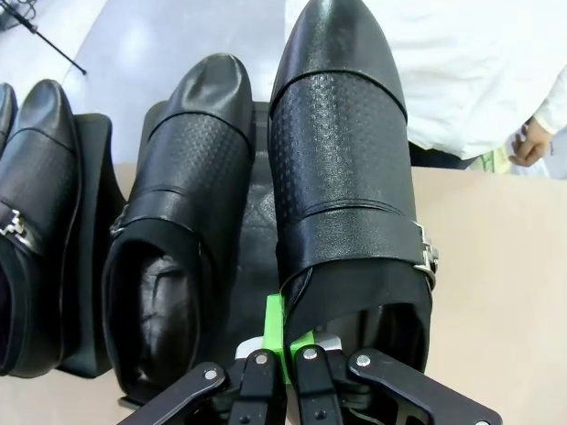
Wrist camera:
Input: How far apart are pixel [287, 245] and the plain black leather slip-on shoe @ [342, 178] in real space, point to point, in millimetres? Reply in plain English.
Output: The Euclidean distance from pixel [287, 245] to the plain black leather slip-on shoe @ [342, 178] measures 33 millimetres.
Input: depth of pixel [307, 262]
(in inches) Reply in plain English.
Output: Pixel [307, 262] lies at roughly 4.6 inches from the camera.
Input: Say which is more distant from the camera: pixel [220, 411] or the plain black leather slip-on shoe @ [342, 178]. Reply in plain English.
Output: Comparing how far pixel [220, 411] and the plain black leather slip-on shoe @ [342, 178] are from the camera, the farther is the plain black leather slip-on shoe @ [342, 178].
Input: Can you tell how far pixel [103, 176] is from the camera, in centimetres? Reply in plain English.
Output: The range from the camera to pixel [103, 176] is 26.6 centimetres.
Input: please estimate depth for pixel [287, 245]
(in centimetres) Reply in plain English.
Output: In this image, the depth of pixel [287, 245] is roughly 12.8 centimetres.
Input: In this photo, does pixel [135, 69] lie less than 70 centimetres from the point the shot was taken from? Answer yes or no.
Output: no
